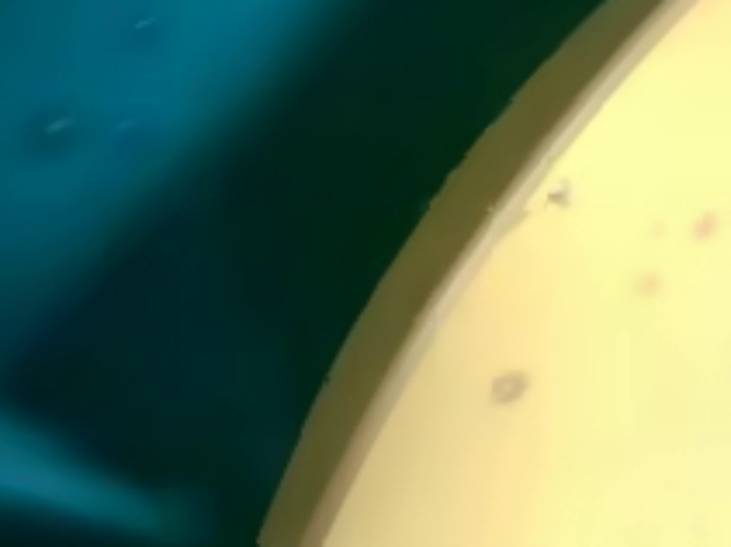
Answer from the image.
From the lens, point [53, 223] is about 102 mm away.
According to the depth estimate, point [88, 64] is 98 mm from the camera.
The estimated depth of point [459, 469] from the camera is 104 mm.
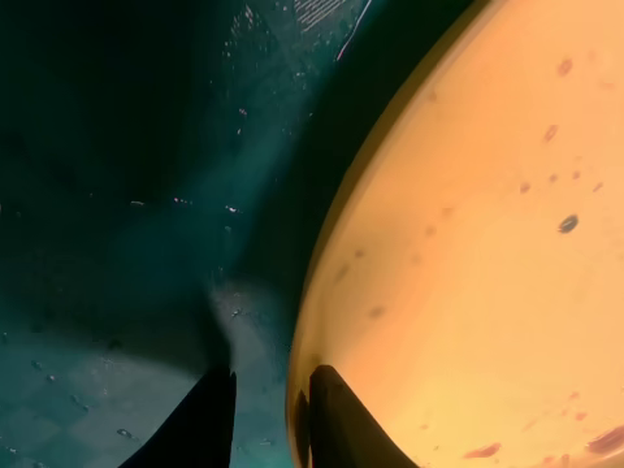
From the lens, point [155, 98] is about 65 mm away.
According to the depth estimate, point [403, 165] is 77 mm from the camera.
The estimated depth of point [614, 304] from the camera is 113 mm.
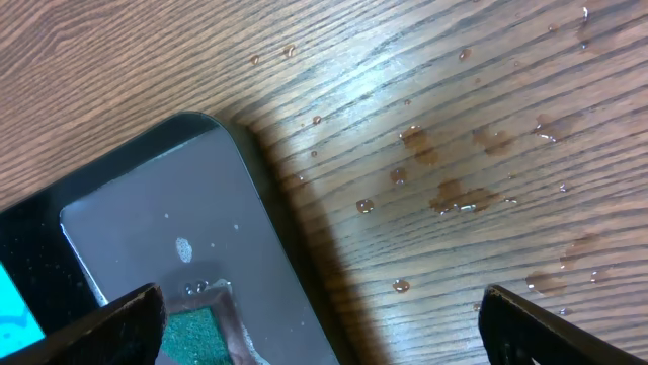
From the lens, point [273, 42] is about 183 mm away.
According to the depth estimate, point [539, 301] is 183 mm from the camera.
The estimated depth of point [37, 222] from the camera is 227 mm.
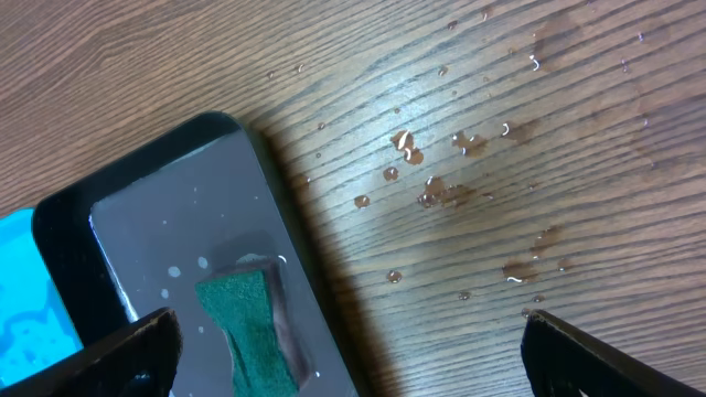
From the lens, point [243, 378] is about 241 mm away.
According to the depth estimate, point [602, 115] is 200 mm from the camera.
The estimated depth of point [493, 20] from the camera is 206 mm.
